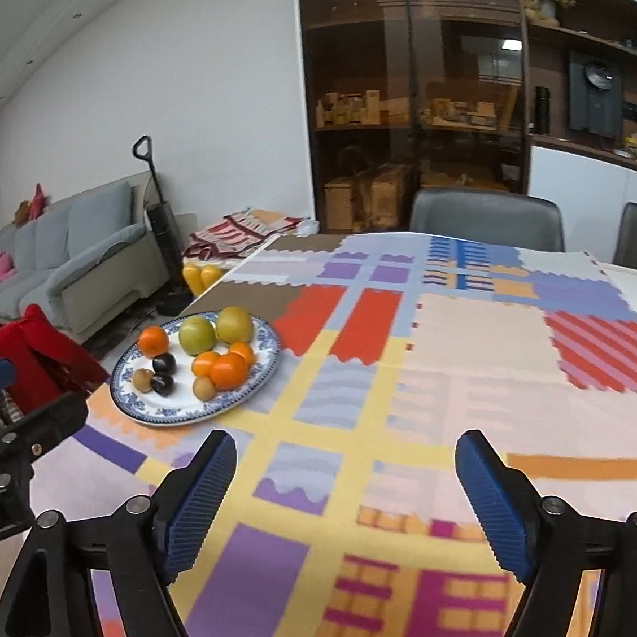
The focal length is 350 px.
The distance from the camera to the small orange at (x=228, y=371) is 334 millimeters.
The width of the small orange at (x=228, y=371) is 40 millimeters.
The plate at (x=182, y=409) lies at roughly 318 millimeters from the camera.
